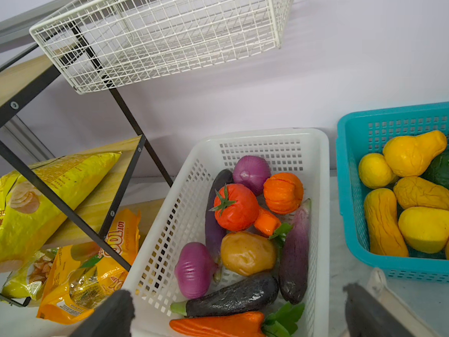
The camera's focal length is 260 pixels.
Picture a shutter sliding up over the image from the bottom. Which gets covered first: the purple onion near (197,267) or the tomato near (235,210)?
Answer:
the purple onion
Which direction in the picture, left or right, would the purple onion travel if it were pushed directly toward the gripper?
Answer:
right
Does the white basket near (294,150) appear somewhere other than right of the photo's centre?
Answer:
no
